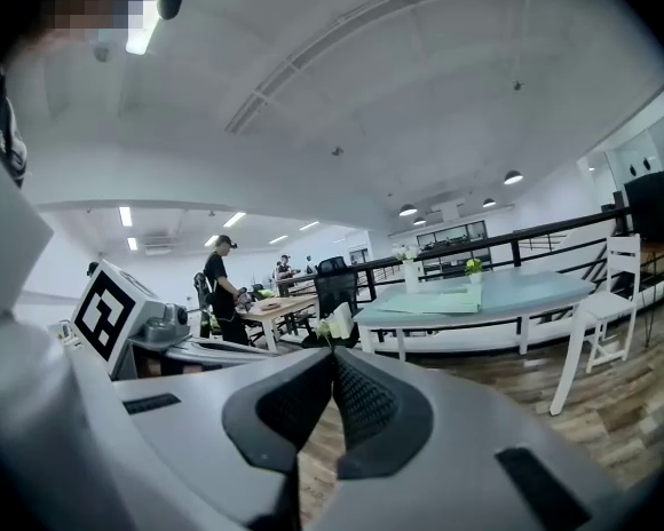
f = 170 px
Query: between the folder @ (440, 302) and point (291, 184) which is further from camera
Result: Point (291, 184)
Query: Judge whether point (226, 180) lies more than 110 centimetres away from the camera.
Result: Yes
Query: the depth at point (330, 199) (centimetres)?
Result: 380.9 centimetres
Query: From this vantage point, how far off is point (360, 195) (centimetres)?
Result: 461.0 centimetres
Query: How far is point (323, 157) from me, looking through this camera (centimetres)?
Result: 348.0 centimetres
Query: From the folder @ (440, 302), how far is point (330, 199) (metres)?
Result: 3.521 metres
